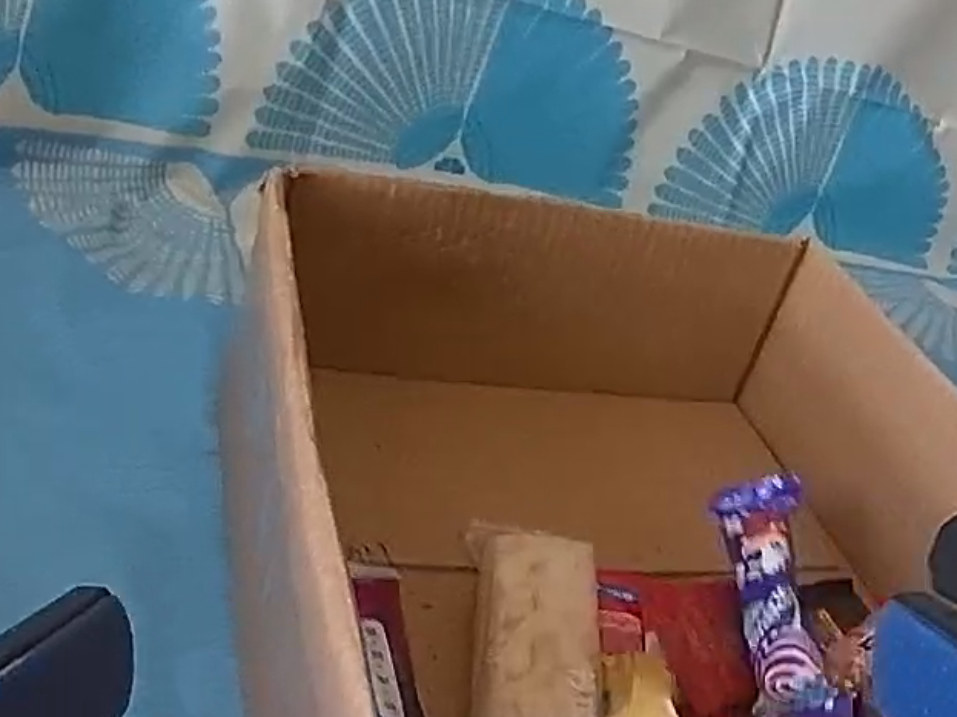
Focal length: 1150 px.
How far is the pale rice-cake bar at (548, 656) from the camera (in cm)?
39.3
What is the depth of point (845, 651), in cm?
41.8
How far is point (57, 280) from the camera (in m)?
0.579
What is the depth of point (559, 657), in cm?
37.6
